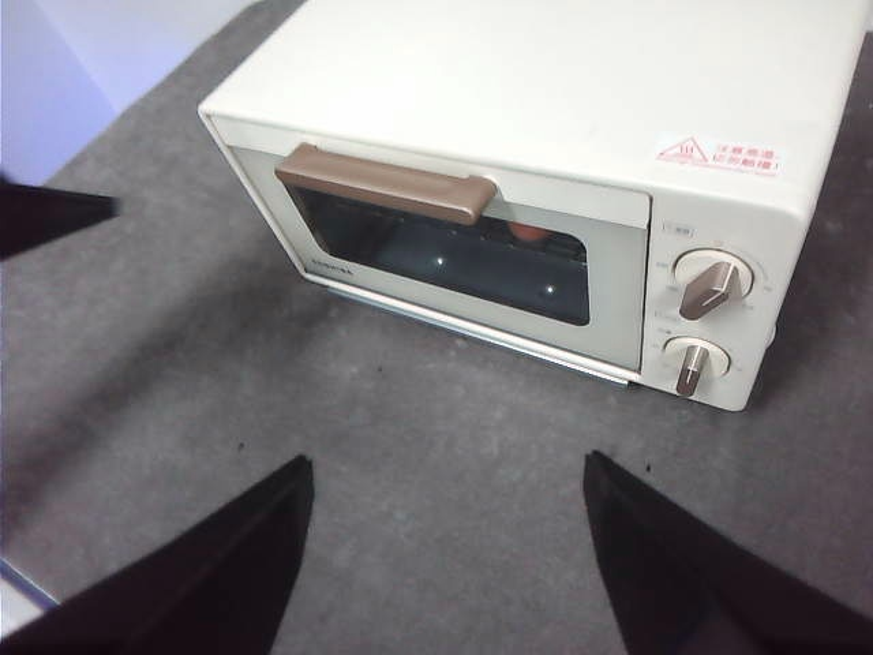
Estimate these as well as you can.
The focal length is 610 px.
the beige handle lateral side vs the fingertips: Left
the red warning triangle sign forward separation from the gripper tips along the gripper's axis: 18.7 centimetres
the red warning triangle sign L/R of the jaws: Right
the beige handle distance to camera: 32.9 centimetres
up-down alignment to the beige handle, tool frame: Up 2.1 centimetres
